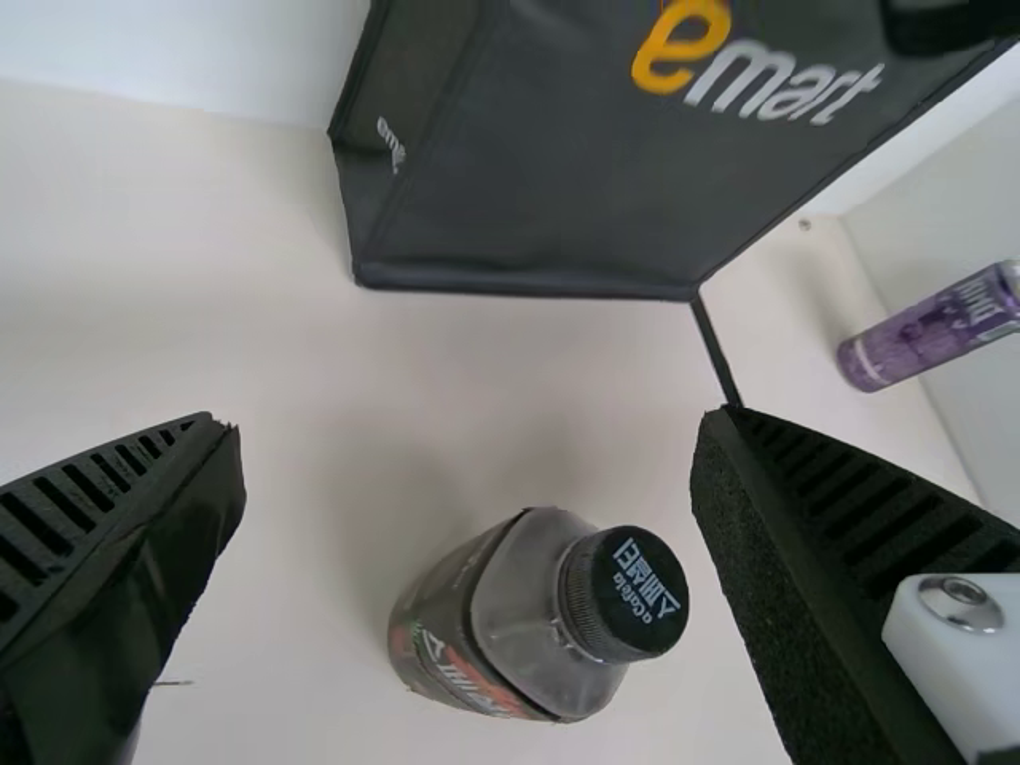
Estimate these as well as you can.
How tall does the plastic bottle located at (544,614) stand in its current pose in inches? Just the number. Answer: 6.5
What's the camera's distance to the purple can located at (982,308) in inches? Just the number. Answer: 18.9
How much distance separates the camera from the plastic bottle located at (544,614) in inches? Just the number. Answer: 8.1
